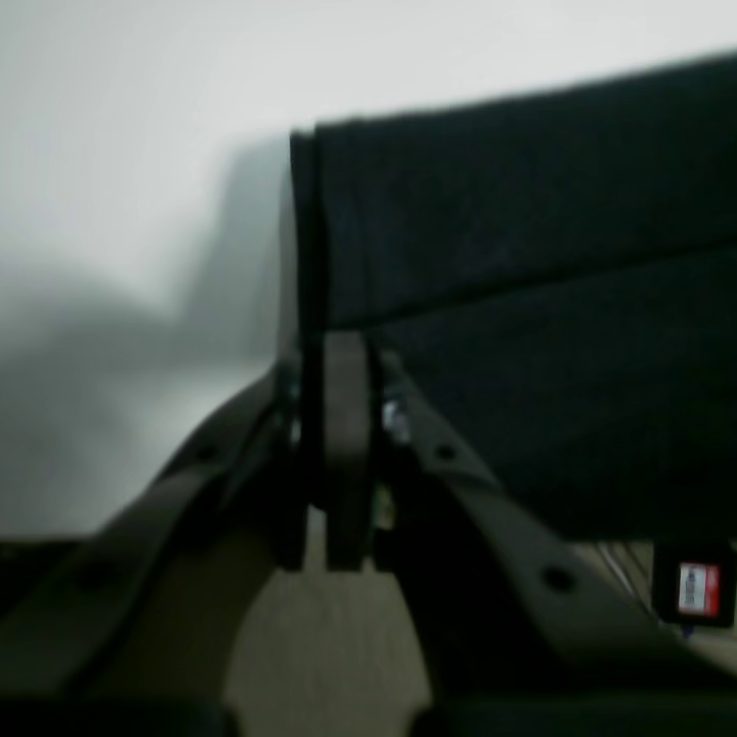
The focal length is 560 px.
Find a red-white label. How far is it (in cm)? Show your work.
Pixel: (698, 576)
Edges: (698, 614), (700, 564)
Size in pixels = √((700 − 698)² + (614 − 564)²) = 50 px
Actual size ≈ 7.9 cm
Distance from the camera = focal length × actual size ÷ size in pixels = 560 × 7.9 ÷ 50 = 88.5 cm
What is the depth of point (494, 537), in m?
0.067
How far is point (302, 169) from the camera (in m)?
0.205
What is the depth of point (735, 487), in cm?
19.9
